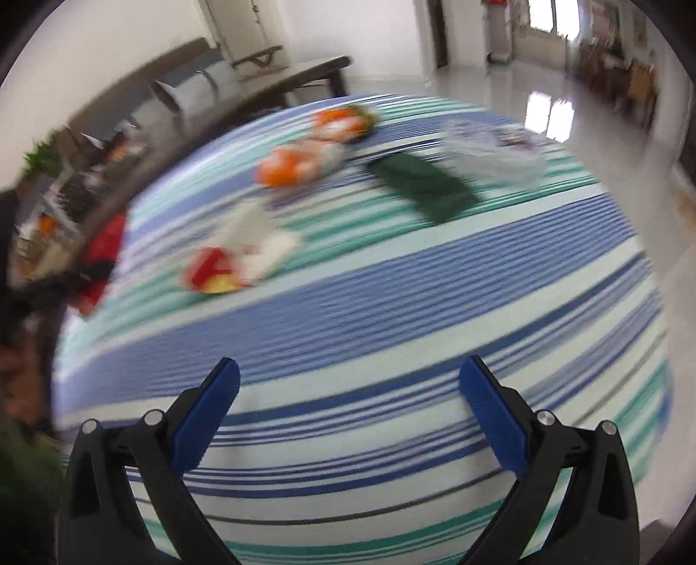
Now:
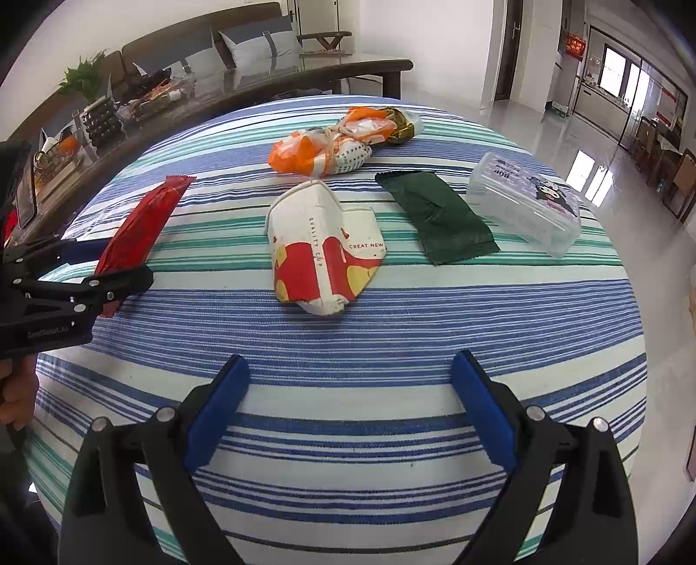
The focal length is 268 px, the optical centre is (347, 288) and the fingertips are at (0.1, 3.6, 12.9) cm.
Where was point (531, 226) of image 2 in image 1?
[504, 172]
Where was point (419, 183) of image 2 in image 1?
[399, 163]
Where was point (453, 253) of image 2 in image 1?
[447, 212]
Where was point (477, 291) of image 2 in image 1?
[476, 238]
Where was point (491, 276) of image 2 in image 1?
[484, 222]
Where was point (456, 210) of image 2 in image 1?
[436, 177]
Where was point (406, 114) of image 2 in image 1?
[364, 107]
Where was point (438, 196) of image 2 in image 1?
[417, 170]
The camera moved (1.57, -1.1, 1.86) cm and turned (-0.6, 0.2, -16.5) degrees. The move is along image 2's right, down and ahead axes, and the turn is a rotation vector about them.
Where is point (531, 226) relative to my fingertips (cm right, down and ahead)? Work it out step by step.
Match in image 1: (504, 172)
Lens distortion: too large to triangulate
Depth ≈ 15.0 cm
Right of the camera ≈ 12.7 cm
Down from the camera ≈ -4.3 cm
Offset = (right, down, depth) − fingertips = (12.7, -4.3, 15.0) − (0.1, 3.6, 12.9) = (12.6, -7.9, 2.1) cm
Is that point where the fingertips would close? no
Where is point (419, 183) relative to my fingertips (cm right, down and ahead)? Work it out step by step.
Match in image 1: (399, 163)
Lens distortion: too large to triangulate
Depth ≈ 16.9 cm
Right of the camera ≈ 5.0 cm
Down from the camera ≈ -7.2 cm
Offset = (right, down, depth) − fingertips = (5.0, -7.2, 16.9) − (0.1, 3.6, 12.9) = (4.9, -10.8, 4.0) cm
Is that point where the fingertips would close? no
